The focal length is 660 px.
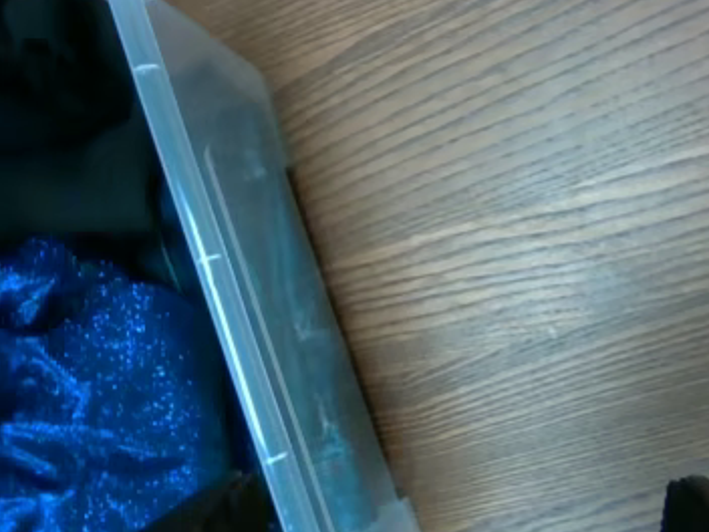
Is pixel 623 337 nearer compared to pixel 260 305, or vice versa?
pixel 260 305

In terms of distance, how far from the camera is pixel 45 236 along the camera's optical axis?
0.299 metres

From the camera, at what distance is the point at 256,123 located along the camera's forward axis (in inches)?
14.87

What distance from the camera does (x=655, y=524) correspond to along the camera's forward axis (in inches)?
12.58

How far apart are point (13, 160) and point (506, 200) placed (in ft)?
0.752

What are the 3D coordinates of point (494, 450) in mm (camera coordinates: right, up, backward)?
(78, -102, -354)

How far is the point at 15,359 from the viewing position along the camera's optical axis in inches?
11.78

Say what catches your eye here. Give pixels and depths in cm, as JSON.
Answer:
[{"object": "blue garment", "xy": [87, 412], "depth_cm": 29.4}]

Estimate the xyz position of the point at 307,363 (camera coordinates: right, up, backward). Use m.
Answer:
(-0.022, -0.049, -0.337)

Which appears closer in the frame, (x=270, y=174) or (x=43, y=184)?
(x=43, y=184)

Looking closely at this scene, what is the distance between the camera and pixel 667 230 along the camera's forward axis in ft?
1.034

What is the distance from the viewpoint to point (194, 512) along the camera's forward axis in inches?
3.22

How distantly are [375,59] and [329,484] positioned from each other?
0.232 meters

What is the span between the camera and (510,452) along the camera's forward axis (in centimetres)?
35.0

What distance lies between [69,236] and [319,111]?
0.518 feet

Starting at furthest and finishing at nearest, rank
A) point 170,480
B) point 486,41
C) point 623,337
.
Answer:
point 486,41
point 623,337
point 170,480

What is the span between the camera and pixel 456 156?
0.360m

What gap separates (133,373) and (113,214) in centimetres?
6.9
